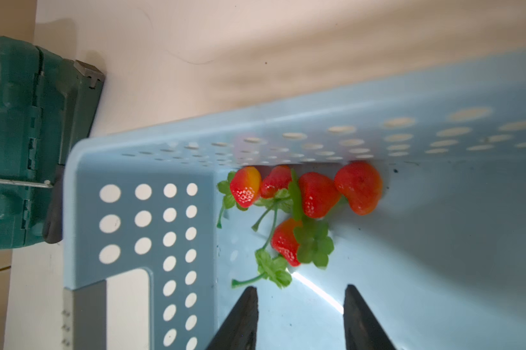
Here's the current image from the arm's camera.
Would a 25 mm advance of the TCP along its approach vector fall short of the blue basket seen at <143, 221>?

yep

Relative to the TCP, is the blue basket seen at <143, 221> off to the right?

nope

